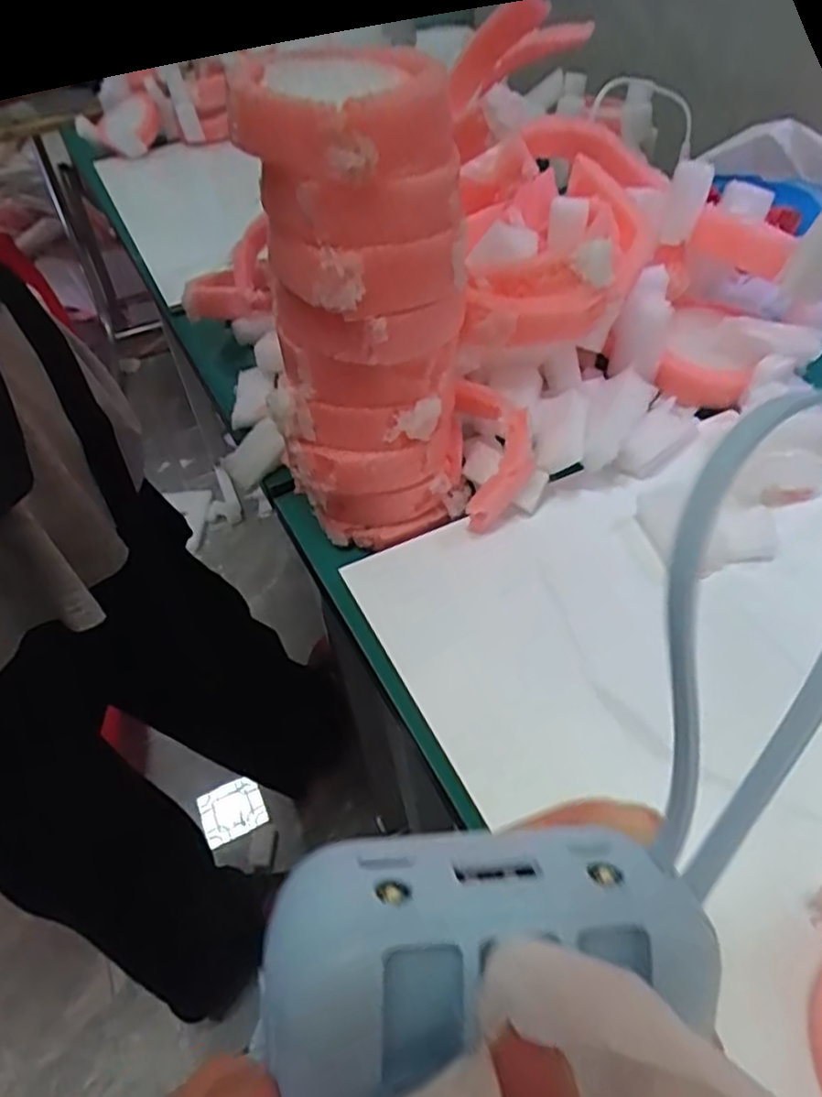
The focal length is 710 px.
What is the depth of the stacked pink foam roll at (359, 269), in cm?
38.9
